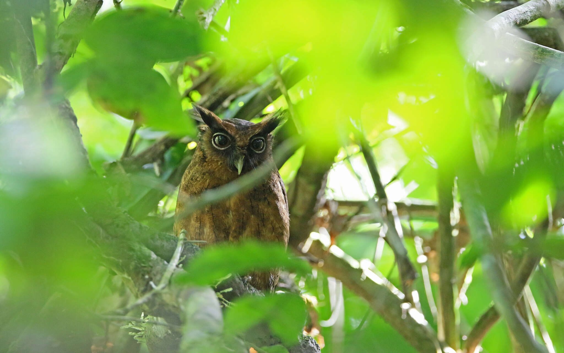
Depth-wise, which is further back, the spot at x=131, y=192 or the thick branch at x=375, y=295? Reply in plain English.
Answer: The more distant is the thick branch at x=375, y=295.
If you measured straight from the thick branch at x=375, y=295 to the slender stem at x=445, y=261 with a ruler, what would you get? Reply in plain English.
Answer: approx 12.5 cm
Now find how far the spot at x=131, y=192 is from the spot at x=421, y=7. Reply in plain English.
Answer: I get 51.3 cm.
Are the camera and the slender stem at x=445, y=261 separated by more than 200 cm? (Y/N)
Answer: N.
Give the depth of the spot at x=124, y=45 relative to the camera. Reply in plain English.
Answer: The spot at x=124, y=45 sits about 38.4 cm away.
